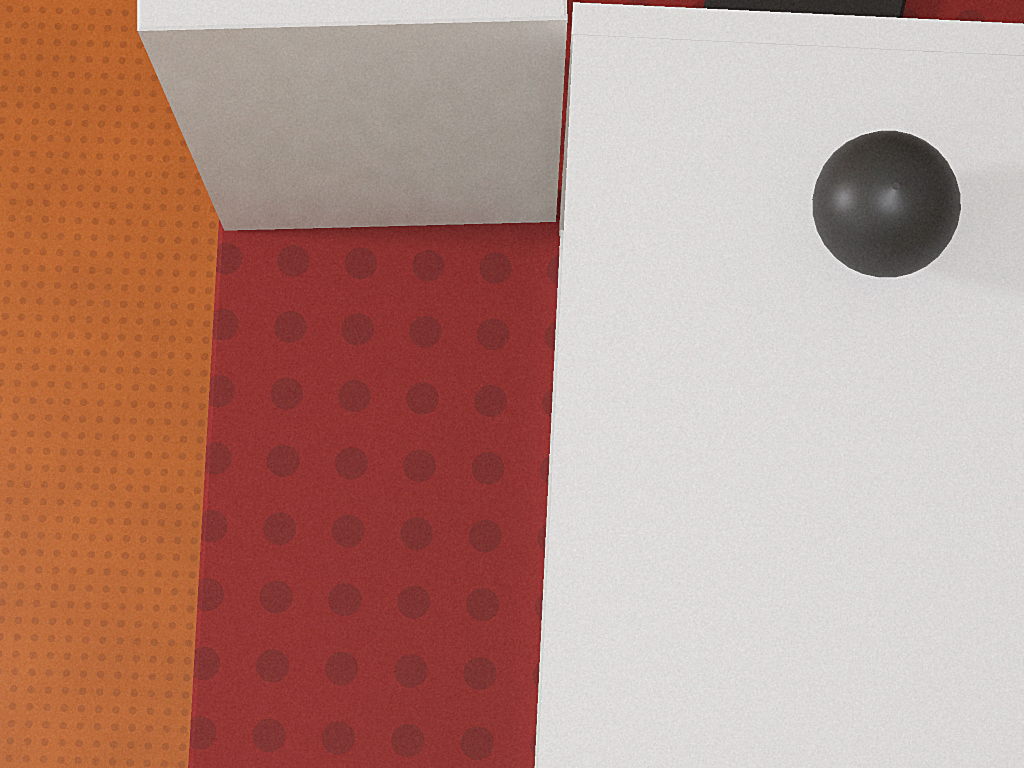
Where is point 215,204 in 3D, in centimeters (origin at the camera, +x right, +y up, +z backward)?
(-11.2, 6.8, -108.5)

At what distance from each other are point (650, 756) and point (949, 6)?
0.43 meters

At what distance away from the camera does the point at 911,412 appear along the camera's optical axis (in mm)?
847

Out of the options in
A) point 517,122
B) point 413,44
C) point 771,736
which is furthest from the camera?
point 517,122

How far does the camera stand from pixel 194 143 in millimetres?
998

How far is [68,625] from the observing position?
6.141 ft

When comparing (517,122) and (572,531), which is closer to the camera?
(572,531)

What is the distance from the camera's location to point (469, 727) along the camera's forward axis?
3.593ft

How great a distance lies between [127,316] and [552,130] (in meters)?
0.95

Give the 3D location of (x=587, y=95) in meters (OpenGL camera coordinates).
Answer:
(0.023, 0.087, -0.864)

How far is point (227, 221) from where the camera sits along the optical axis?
1112mm

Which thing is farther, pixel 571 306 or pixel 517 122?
pixel 517 122

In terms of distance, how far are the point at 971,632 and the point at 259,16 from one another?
28.0 centimetres

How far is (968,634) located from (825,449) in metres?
0.07

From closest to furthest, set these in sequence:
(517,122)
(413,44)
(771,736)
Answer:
(771,736)
(413,44)
(517,122)

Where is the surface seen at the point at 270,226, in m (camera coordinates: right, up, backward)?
(-0.094, 0.061, -1.122)

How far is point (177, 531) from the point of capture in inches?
74.12

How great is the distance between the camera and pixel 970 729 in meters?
0.83

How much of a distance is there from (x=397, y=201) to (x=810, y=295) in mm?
272

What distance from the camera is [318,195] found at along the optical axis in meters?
1.07

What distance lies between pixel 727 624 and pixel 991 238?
140mm

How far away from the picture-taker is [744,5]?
113.7cm
